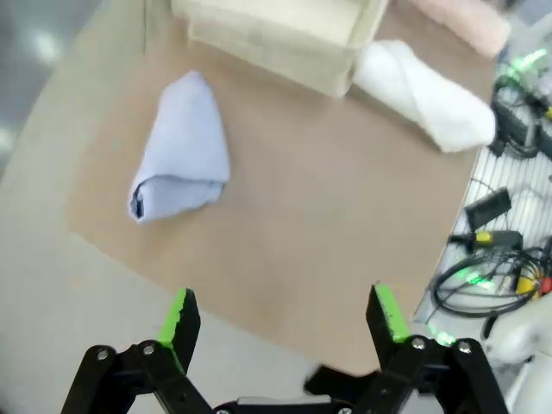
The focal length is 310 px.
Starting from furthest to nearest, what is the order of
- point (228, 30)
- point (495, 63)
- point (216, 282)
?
point (495, 63) > point (216, 282) > point (228, 30)

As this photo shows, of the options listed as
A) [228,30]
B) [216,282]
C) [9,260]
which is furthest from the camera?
[9,260]

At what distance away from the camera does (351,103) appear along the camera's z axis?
0.466 m

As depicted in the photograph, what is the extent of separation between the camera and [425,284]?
466mm

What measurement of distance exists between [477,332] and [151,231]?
22.93 inches

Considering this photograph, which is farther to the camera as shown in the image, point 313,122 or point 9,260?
point 9,260

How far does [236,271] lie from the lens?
448 millimetres

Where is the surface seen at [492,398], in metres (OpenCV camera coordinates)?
(0.064, 0.055, 0.064)

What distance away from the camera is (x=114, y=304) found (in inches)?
50.65

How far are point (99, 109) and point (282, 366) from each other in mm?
1513

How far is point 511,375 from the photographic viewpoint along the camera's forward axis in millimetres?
616

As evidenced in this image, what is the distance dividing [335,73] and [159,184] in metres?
0.277

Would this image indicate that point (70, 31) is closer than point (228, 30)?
No

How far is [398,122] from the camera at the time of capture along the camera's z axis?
1.539 ft

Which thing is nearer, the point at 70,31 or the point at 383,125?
the point at 383,125

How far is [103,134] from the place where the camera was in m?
0.443

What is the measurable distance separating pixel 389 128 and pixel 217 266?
34.2 cm

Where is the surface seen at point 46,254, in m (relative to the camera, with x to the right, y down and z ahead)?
(-1.150, 0.220, 1.266)

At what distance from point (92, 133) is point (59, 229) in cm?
49.8

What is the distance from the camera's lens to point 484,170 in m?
0.627

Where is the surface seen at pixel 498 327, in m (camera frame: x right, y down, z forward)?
(0.377, 0.195, 0.404)

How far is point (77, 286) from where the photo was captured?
1276mm

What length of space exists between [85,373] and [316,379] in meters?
1.470
